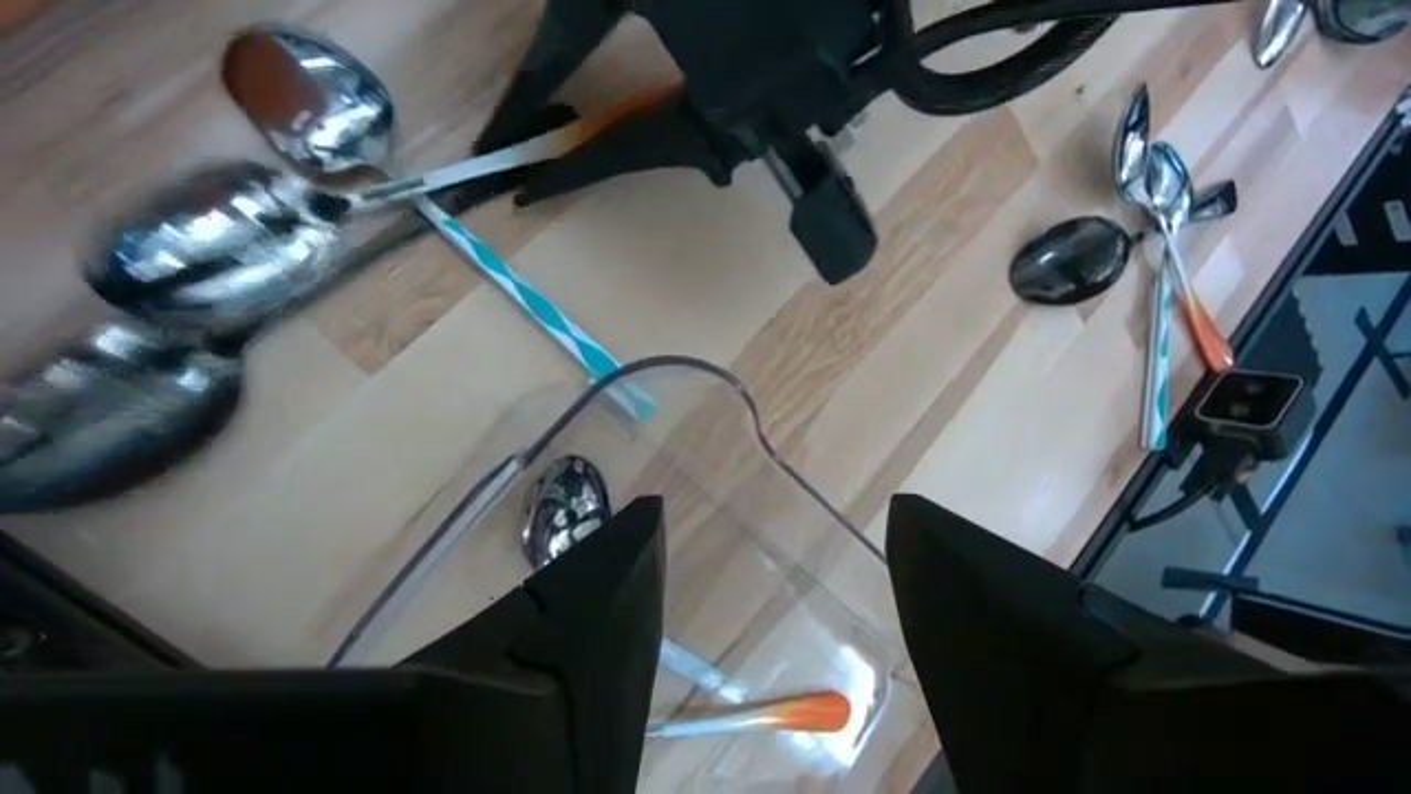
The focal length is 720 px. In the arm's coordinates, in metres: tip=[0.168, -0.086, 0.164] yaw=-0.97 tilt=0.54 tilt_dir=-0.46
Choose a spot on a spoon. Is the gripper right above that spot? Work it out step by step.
Spoon: pixel (311, 98)
Going straight down, the gripper lands at: (522, 417)
Offset right in the image ≈ -0.064 m
Offset up in the image ≈ 0.105 m
Image right, in the arm's axes = (cos(yaw), sin(yaw)) = (cos(-0.97), sin(-0.97)) = (0.565, -0.825)
Image up, in the arm's axes = (-sin(yaw), cos(yaw)) = (0.825, 0.565)
Move = offset right × image right + offset up × image up = -0.064 × (0.565, -0.825) + 0.105 × (0.825, 0.565) = (0.050, 0.112) m
Target = tip + move = (0.168, -0.086) + (0.050, 0.112) = (0.218, 0.026) m
Length of the move = √(0.050² + 0.112²) = 0.123 m
Lined up (within 0.02 m)? 0.123 ≥ 0.02, so no
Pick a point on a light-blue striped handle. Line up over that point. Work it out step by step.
Light-blue striped handle: pixel (589, 353)
Going straight down, the gripper lands at: (522, 417)
Offset right in the image ≈ 0.026 m
Offset up in the image ≈ 0.024 m
Image right, in the arm's axes = (cos(yaw), sin(yaw)) = (cos(-0.97), sin(-0.97)) = (0.565, -0.825)
Image up, in the arm's axes = (-sin(yaw), cos(yaw)) = (0.825, 0.565)
Move = offset right × image right + offset up × image up = 0.026 × (0.565, -0.825) + 0.024 × (0.825, 0.565) = (0.034, -0.008) m
Target = tip + move = (0.168, -0.086) + (0.034, -0.008) = (0.202, -0.094) m
Length of the move = √(0.034² + (-0.008)²) = 0.035 m
Lined up already (within 0.02 m)? 0.035 ≥ 0.02, so no
